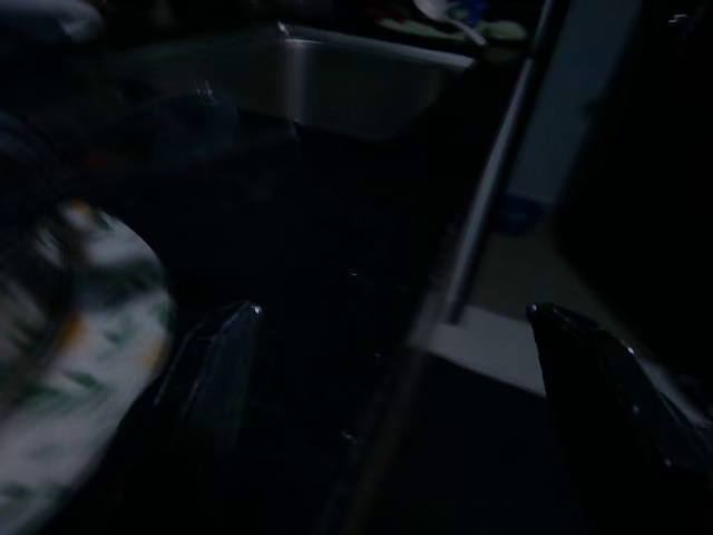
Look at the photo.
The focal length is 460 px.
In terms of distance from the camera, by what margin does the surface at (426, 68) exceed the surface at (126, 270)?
Roughly 23.0 inches.
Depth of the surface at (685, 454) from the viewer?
Roughly 2.5 inches.
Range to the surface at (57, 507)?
Roughly 4.1 inches.
